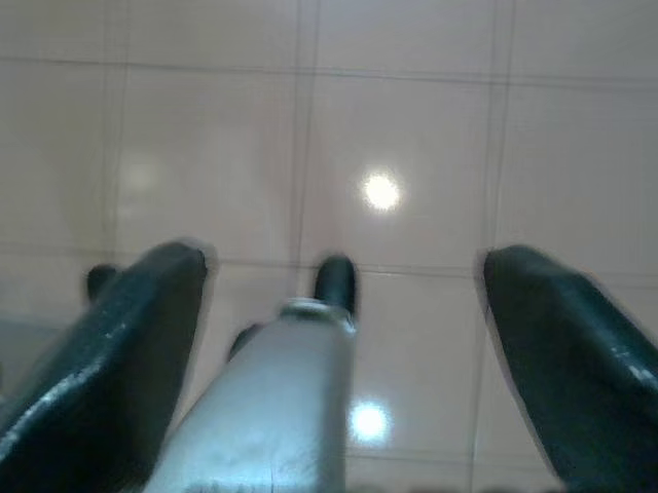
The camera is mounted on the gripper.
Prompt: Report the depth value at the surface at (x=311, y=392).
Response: Roughly 160 millimetres.

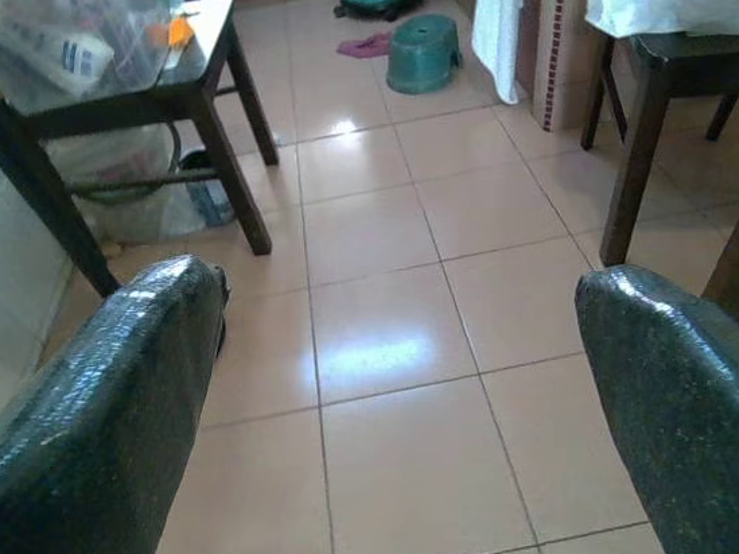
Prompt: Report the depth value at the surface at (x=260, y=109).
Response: Roughly 1276 millimetres.

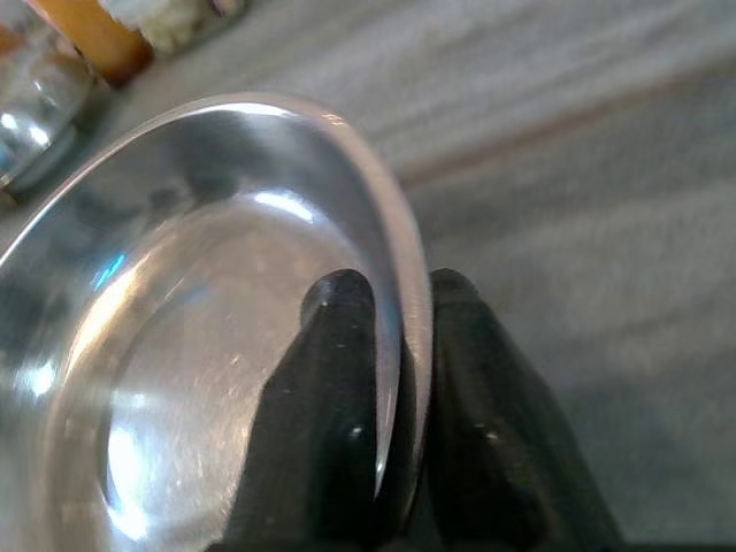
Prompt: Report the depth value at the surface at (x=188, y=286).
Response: Roughly 157 millimetres.

